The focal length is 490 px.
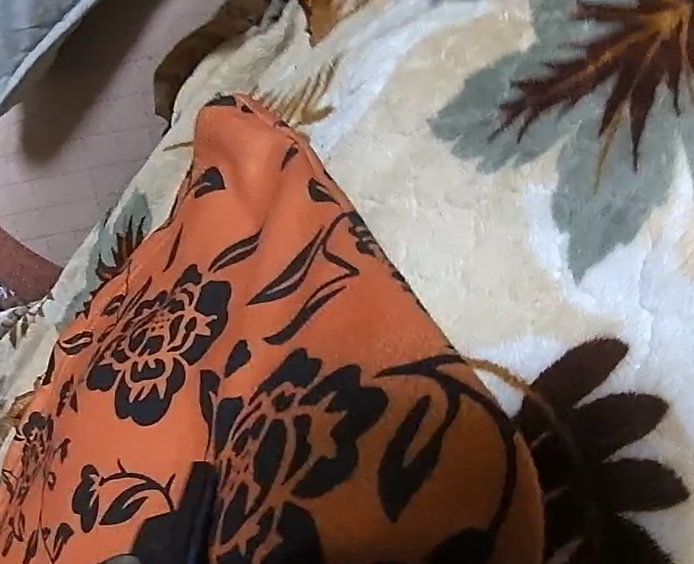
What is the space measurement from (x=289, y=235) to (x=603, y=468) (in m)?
0.117

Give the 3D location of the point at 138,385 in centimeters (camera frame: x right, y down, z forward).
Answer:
(-8.4, 4.1, 18.1)

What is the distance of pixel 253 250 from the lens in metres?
0.180

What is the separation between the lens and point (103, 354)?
0.686ft

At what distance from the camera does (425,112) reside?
0.187 meters

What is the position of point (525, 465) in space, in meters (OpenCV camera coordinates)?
(0.031, 0.030, 0.075)

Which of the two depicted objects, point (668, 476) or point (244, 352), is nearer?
point (668, 476)

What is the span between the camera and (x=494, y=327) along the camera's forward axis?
5.20 inches

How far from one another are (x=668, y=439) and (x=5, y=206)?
1.902ft

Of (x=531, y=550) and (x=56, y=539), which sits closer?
(x=531, y=550)

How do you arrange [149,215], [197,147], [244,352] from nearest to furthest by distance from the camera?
[244,352]
[197,147]
[149,215]

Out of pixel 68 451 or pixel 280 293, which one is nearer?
pixel 280 293

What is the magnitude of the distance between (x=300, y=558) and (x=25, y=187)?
510mm

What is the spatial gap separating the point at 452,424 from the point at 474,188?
0.330ft

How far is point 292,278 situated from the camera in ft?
0.480

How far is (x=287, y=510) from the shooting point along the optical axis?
0.255 ft

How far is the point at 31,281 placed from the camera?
47.7 centimetres

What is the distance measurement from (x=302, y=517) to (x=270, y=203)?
0.446 feet

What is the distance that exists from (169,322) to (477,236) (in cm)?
12.8

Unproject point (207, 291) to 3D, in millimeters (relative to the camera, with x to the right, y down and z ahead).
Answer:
(-56, 3, 189)

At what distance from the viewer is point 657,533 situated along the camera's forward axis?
7.8cm

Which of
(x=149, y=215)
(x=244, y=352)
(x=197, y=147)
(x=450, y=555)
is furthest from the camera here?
(x=149, y=215)

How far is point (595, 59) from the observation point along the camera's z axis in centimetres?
14.3
